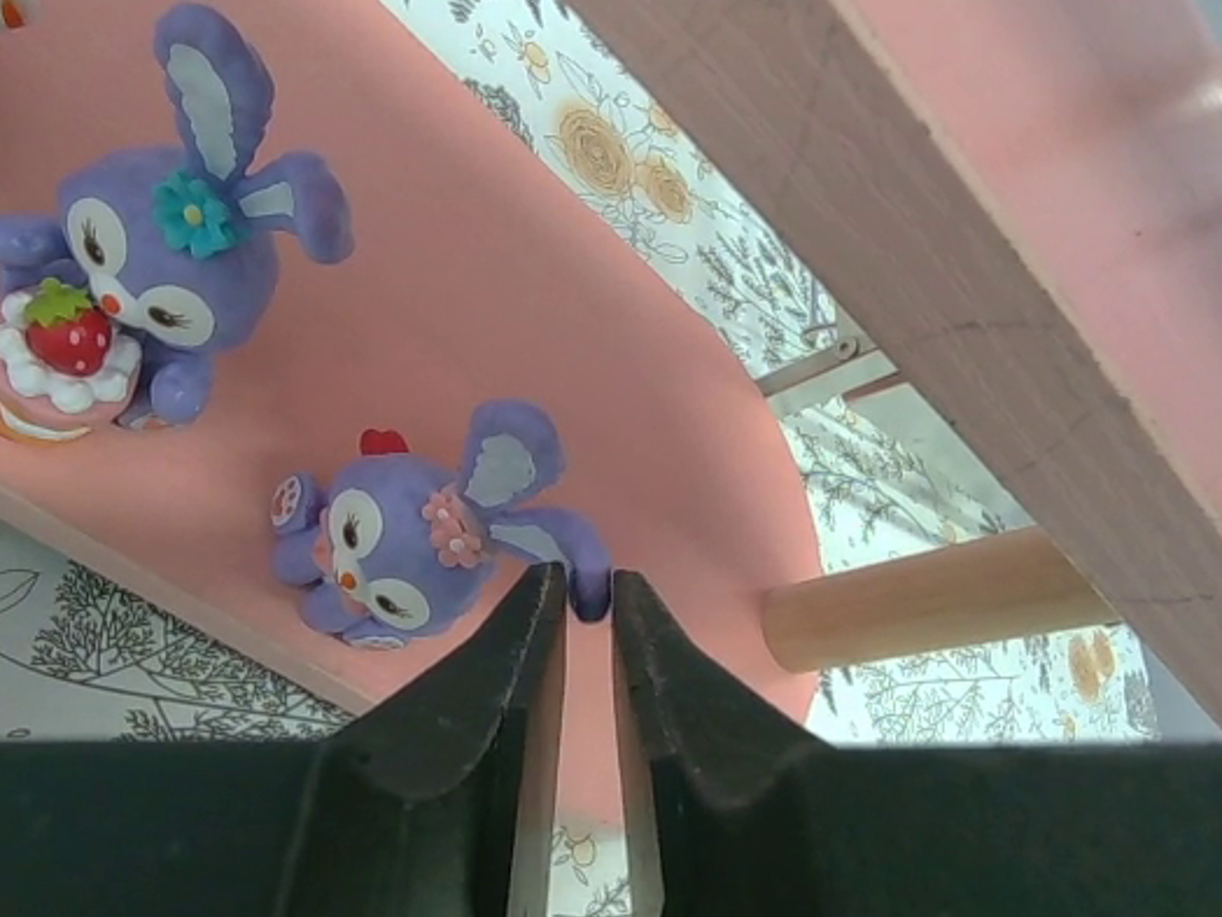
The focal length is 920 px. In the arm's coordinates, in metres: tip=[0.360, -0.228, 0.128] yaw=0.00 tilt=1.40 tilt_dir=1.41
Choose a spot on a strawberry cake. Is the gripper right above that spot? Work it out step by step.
Strawberry cake: pixel (50, 367)
Spot straight below the gripper: (586, 590)
Offset right in the image ≈ -0.074 m
Offset up in the image ≈ 0.035 m
Image right, in the arm's axes = (cos(yaw), sin(yaw)) = (cos(0.00), sin(0.00)) = (1.000, 0.000)
Image up, in the arm's axes = (-sin(yaw), cos(yaw)) = (0.000, 1.000)
Move = offset right × image right + offset up × image up = -0.074 × (1.000, 0.000) + 0.035 × (0.000, 1.000) = (-0.074, 0.035) m
Goal = tip + move = (0.360, -0.228) + (-0.074, 0.035) = (0.286, -0.193) m
Length of the move = √((-0.074)² + 0.035²) = 0.082 m
Lined up (within 0.02 m)? 0.082 ≥ 0.02, so no
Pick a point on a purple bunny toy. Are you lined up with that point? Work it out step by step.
Purple bunny toy: pixel (392, 547)
Spot straight below the gripper: (586, 590)
Offset right in the image ≈ -0.019 m
Offset up in the image ≈ 0.011 m
Image right, in the arm's axes = (cos(yaw), sin(yaw)) = (cos(0.00), sin(0.00)) = (1.000, 0.000)
Image up, in the arm's axes = (-sin(yaw), cos(yaw)) = (0.000, 1.000)
Move = offset right × image right + offset up × image up = -0.019 × (1.000, 0.000) + 0.011 × (0.000, 1.000) = (-0.019, 0.011) m
Goal = tip + move = (0.360, -0.228) + (-0.019, 0.011) = (0.341, -0.217) m
Length of the move = √((-0.019)² + 0.011²) = 0.022 m
Lined up (within 0.02 m)? 0.022 ≥ 0.02, so no
